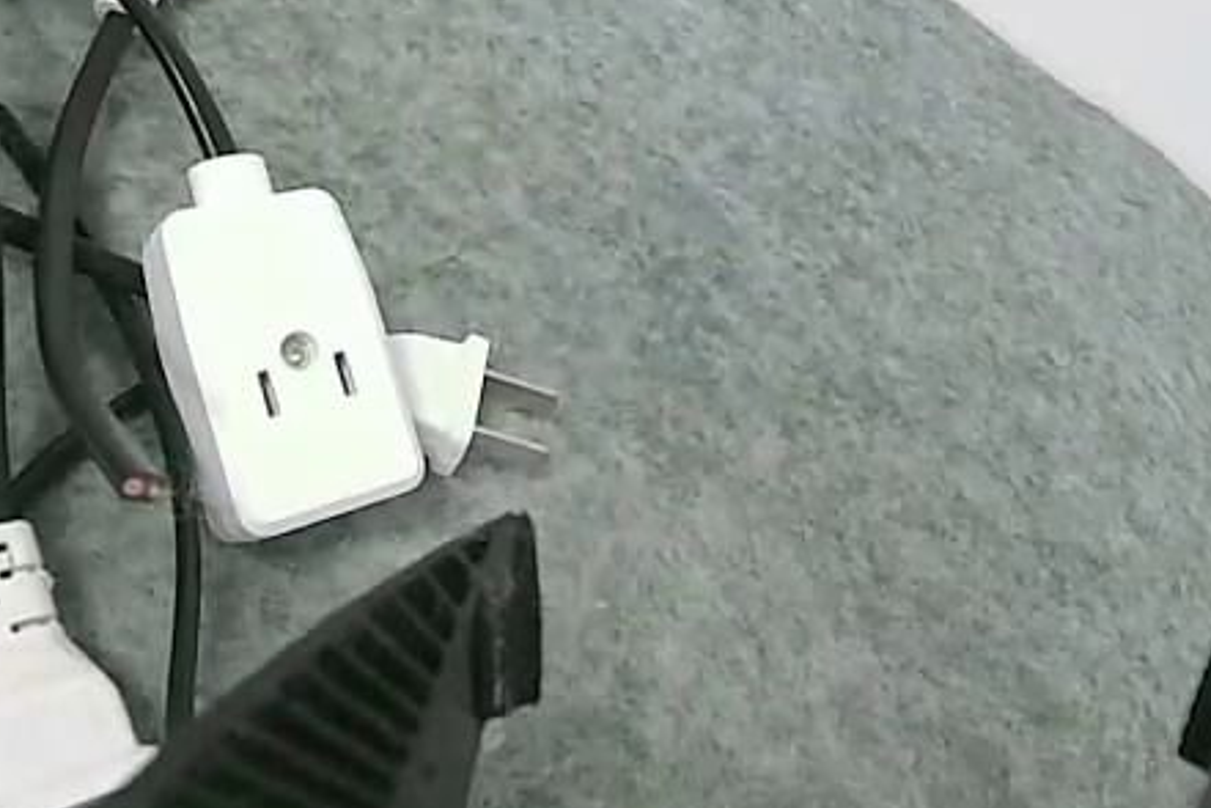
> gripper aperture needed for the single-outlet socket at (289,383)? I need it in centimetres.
~3.4 centimetres.
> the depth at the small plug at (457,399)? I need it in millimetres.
~220 millimetres.
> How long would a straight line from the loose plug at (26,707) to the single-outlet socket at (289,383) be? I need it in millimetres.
~60 millimetres.
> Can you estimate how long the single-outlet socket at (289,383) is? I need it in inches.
~2.4 inches.
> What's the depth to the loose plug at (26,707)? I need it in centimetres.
~16.0 centimetres.
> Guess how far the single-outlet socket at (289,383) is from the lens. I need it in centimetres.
~19.9 centimetres.
